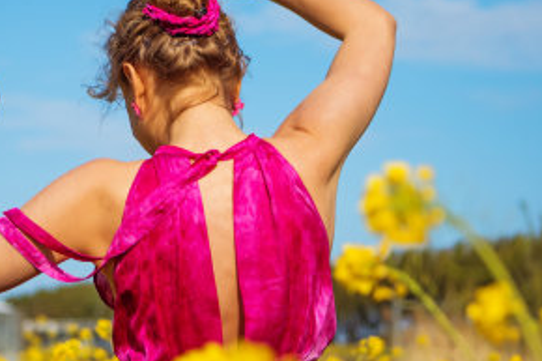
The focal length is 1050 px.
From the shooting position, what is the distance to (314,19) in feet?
7.65

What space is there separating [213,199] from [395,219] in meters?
0.34

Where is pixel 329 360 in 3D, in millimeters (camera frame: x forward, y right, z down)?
(5441, 308, 938)

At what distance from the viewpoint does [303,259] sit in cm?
191

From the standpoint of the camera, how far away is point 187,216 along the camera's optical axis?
1857 mm

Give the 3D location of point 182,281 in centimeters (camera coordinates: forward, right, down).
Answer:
(185, -16, 18)

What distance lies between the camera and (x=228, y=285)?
187cm

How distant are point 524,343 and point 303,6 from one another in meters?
7.89

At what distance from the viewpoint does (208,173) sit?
1.90 m

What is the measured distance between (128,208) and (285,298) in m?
0.33

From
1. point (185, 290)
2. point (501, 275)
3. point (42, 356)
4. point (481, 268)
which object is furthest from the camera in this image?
point (481, 268)

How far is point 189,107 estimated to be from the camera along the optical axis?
2.00m

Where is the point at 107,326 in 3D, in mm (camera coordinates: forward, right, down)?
(4890, -771, 686)

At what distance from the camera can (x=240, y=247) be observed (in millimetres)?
1870

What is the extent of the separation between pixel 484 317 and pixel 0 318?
27.2 metres

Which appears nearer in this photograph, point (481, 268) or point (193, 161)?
point (193, 161)

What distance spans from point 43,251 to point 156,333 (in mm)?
254

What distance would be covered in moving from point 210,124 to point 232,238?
0.23 metres

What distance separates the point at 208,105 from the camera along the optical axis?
200 cm

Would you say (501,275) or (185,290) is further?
(185,290)

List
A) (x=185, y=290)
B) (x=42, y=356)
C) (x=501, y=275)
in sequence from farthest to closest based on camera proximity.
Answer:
(x=42, y=356), (x=185, y=290), (x=501, y=275)

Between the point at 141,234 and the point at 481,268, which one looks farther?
the point at 481,268

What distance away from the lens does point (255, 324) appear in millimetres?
1847
